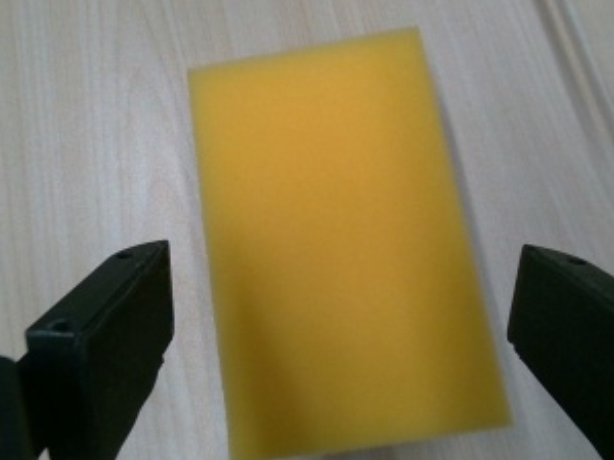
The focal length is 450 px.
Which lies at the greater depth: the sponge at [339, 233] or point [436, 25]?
point [436, 25]
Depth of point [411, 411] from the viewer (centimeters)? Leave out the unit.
10.8
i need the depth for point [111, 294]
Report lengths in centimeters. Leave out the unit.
7.2
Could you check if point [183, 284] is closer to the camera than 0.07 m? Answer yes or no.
no
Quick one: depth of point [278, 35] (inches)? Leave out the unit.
6.6
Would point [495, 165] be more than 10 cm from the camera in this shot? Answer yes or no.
yes
